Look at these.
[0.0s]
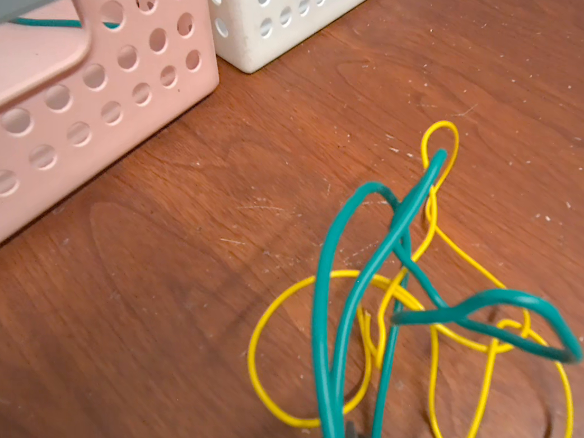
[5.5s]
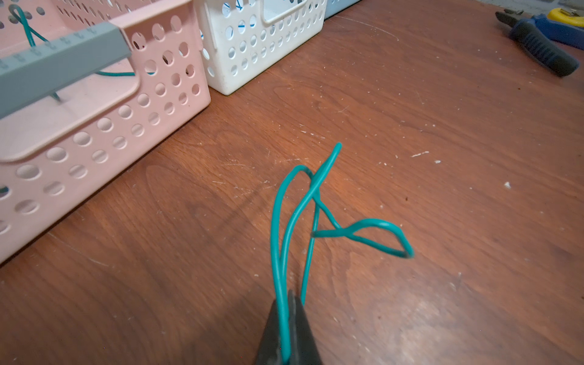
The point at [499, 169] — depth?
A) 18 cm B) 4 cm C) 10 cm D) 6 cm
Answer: A
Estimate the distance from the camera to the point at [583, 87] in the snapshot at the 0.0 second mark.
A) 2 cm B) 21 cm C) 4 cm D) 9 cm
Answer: B
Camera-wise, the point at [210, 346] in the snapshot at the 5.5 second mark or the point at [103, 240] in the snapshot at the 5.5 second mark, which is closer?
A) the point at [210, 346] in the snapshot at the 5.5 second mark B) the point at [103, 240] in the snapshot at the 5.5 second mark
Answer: A
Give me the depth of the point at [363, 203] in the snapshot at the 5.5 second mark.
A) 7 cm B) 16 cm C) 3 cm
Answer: B
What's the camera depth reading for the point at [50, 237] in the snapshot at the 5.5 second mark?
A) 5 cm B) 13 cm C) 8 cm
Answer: B
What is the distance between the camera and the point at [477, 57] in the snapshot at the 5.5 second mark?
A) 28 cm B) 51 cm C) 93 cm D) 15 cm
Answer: A
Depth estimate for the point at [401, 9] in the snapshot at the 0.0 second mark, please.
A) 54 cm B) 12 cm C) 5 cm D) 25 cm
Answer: D
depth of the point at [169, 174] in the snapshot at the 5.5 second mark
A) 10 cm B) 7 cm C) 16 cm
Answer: C
